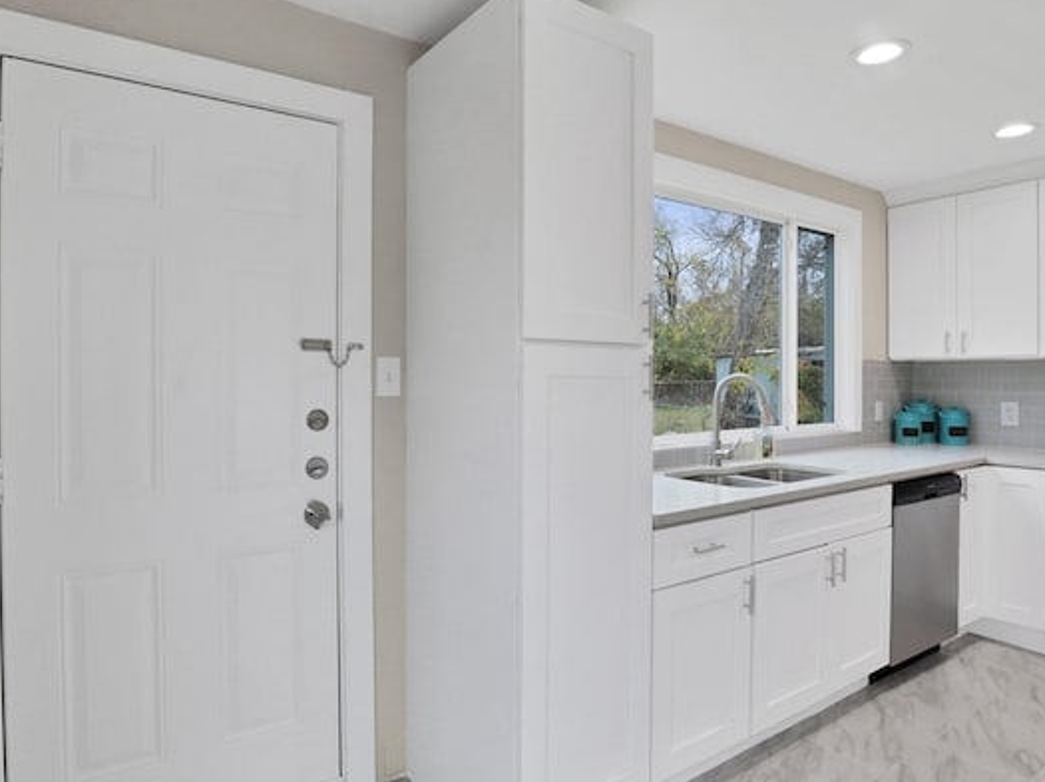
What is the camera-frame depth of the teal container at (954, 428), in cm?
385.0
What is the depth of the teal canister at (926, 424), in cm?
392.0
